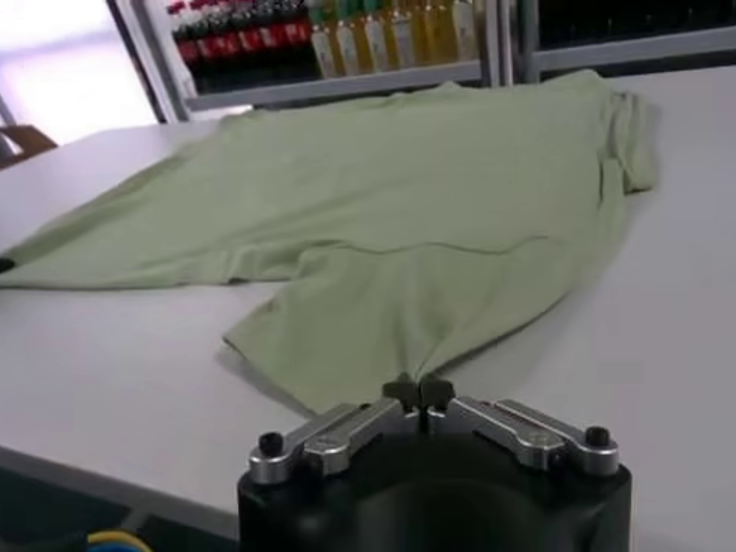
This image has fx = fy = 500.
- Guess how far the spot at x=123, y=167 is from the lens.
(a) 11.0 in
(b) 6.9 in
(c) 28.3 in
(d) 17.7 in
- c
- Ranking the spot at x=174, y=327 and the spot at x=529, y=387 by distance from the camera, which comes out farther?
(a) the spot at x=529, y=387
(b) the spot at x=174, y=327
- b
- Camera distance of the spot at x=243, y=299?
(a) 13.9 in
(b) 27.2 in
- a
- What depth does the camera see the spot at x=111, y=297 at?
(a) 32.5 in
(b) 15.6 in
(c) 3.6 in
(d) 7.5 in
- b
- Measure the straight-line distance from the spot at x=243, y=299 to the spot at x=123, y=167.
(a) 18.7 in
(b) 2.7 in
(c) 5.1 in
(d) 9.8 in
- a
- What's the distance to the spot at x=660, y=441 from the camera position?
(a) 4.0 in
(b) 7.4 in
(c) 13.7 in
- b
- Tell me the distance from the viewpoint to the spot at x=723, y=74.
(a) 19.5 in
(b) 4.4 in
(c) 11.9 in
(d) 7.2 in
- a
